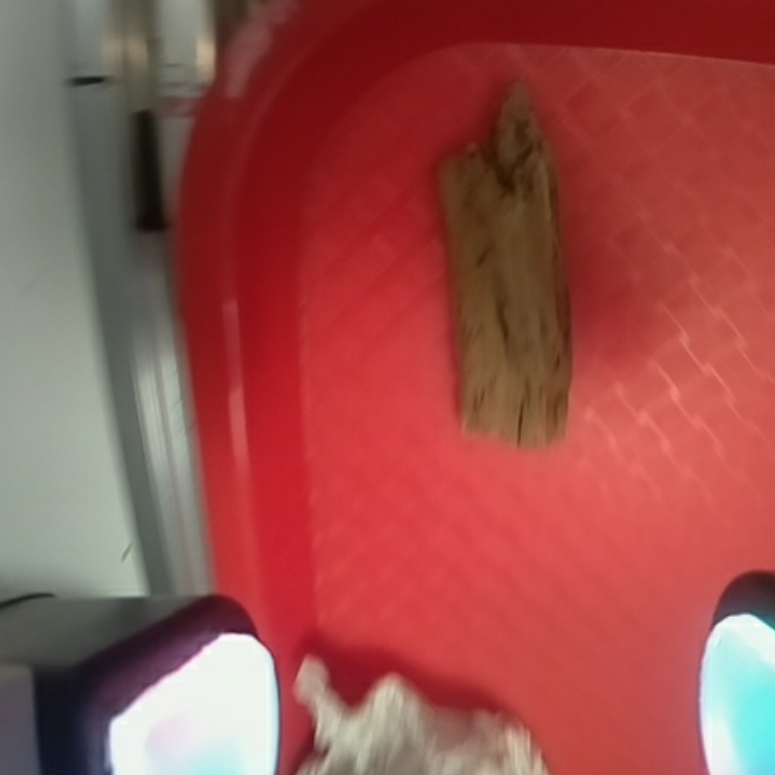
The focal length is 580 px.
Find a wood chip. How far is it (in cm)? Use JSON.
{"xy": [507, 276], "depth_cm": 11.2}
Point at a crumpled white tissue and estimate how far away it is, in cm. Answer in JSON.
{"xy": [420, 767], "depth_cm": 14.1}
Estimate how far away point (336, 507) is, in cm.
14.0
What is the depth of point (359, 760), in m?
0.144
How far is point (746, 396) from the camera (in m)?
0.129
